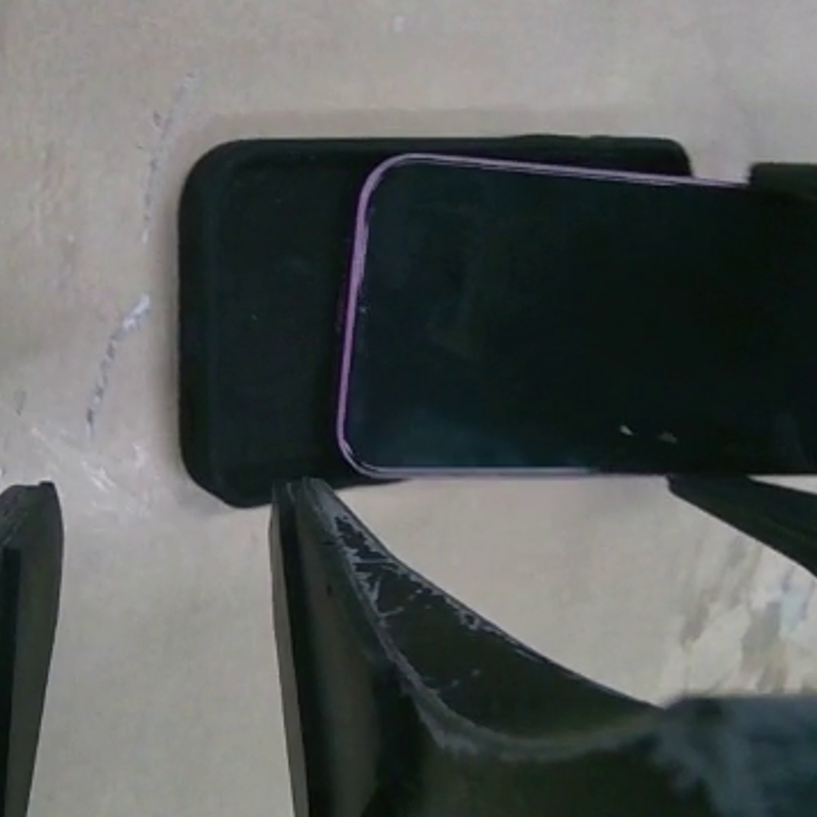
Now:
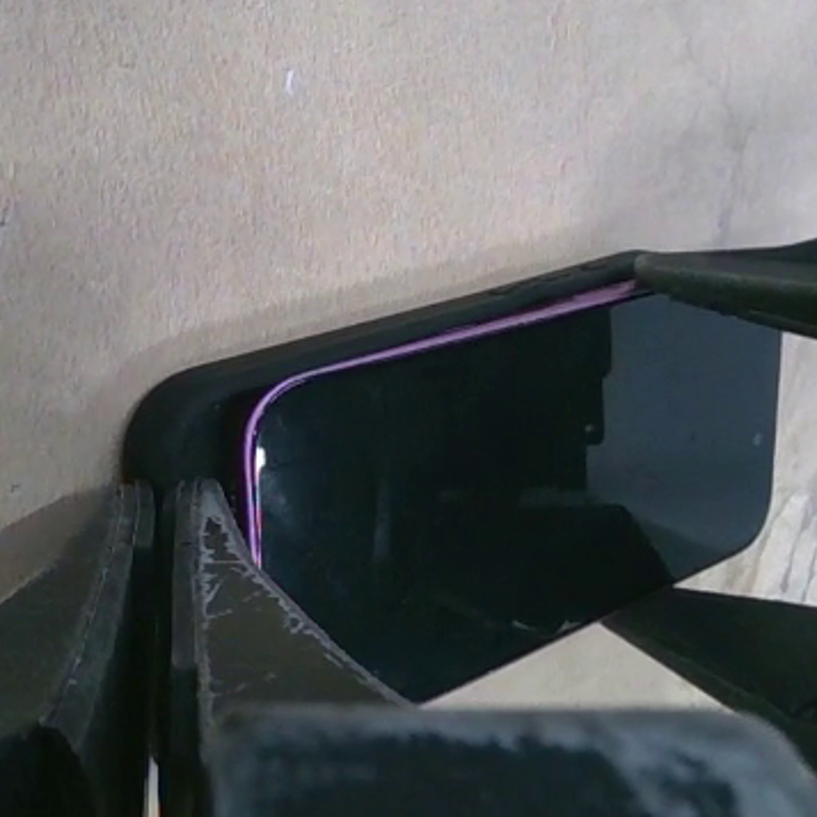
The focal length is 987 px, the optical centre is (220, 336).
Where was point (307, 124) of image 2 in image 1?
[409, 58]
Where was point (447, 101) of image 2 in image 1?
[516, 67]
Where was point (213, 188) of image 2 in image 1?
[336, 88]
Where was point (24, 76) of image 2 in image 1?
out of view
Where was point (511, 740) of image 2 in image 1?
on the gripper
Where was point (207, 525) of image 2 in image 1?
on the gripper
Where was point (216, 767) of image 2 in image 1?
on the gripper
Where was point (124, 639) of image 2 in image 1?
on the gripper
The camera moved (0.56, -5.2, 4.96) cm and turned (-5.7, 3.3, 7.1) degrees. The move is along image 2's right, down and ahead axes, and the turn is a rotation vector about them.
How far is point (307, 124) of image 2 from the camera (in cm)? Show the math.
Match in image 1: (409, 58)
Lens distortion: small
Corrected for the turn = (409, 58) rotated by (5.7, -3.3, -7.1) degrees = (314, -67)
Shift in y = -67 − 124 = -191 px
Pixels from centre = -67 − 336 = -403 px
Depth = (focal length × move down − pixels from centre × move ahead) ÷ shift = (987 × (-5.2) − (-403) × 4.96) ÷ (-191) = (-5132.4 − (-1998.88)) ÷ (-191) = -3133.52 ÷ (-191) = 16.4 cm
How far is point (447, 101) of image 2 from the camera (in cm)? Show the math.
Match in image 1: (516, 67)
Lens distortion: small
Corrected for the turn = (516, 67) rotated by (5.7, -3.3, -7.1) degrees = (422, -69)
Shift in y = -69 − 101 = -170 px
Pixels from centre = -69 − 336 = -405 px
Depth = (focal length × move down − pixels from centre × move ahead) ÷ shift = (987 × (-5.2) − (-405) × 4.96) ÷ (-170) = (-5132.4 − (-2008.8)) ÷ (-170) = -3123.6 ÷ (-170) = 18.4 cm
